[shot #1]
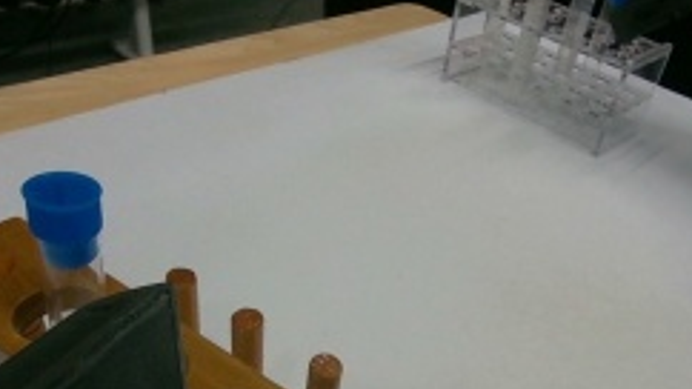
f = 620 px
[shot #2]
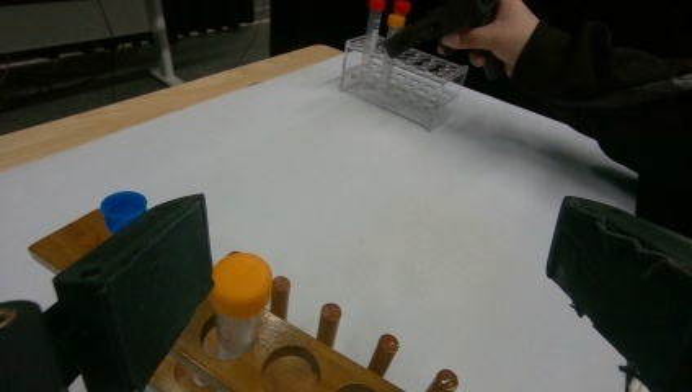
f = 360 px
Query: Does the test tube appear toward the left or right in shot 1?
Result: right
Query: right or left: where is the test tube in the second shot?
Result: left
